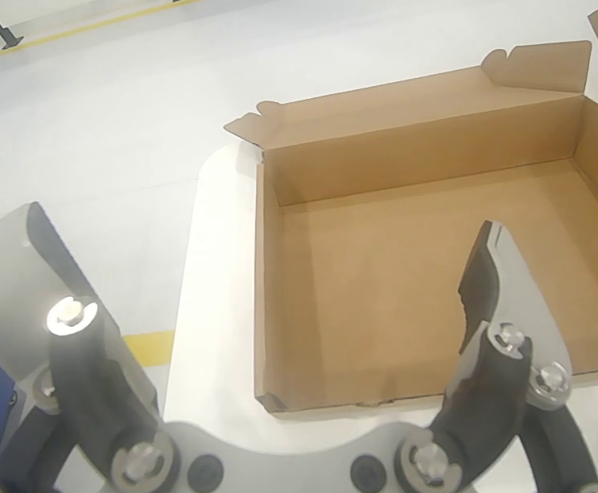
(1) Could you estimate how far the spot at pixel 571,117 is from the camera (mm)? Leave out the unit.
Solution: 349
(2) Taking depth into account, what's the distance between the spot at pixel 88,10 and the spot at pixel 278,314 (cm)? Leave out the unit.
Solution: 359.3
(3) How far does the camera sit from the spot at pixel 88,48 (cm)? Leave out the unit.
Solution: 250.8
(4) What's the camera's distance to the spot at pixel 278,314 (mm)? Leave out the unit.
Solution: 317
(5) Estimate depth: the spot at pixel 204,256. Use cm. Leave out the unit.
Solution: 39.2
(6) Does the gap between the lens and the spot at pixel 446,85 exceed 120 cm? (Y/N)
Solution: N.
